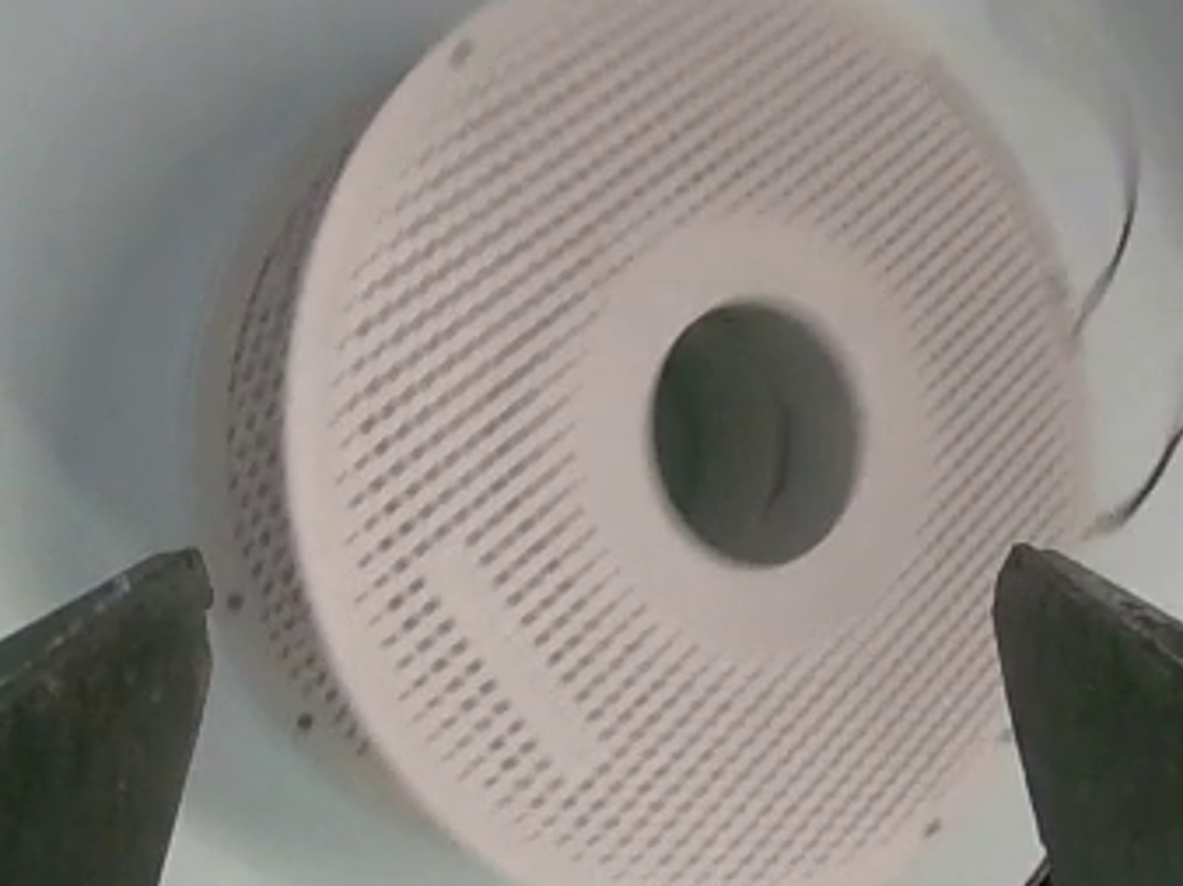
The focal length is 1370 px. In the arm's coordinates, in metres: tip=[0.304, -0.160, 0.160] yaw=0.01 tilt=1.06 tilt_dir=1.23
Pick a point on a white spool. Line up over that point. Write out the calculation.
White spool: at (642, 379)
Spot straight below the gripper: (321, 561)
Gap right in the image ≈ 0.064 m
Gap up in the image ≈ 0.033 m
Image right, in the arm's axes = (cos(yaw), sin(yaw)) = (cos(0.01), sin(0.01)) = (1.000, 0.010)
Image up, in the arm's axes = (-sin(yaw), cos(yaw)) = (-0.010, 1.000)
Move = gap right × image right + gap up × image up = 0.064 × (1.000, 0.010) + 0.033 × (-0.010, 1.000) = (0.064, 0.034) m
New position = tip + move = (0.304, -0.160) + (0.064, 0.034) = (0.368, -0.126) m
Distance to move = √(0.064² + 0.034²) = 0.072 m
Lined up to begin with (within 0.02 m)? 0.072 ≥ 0.02, so no
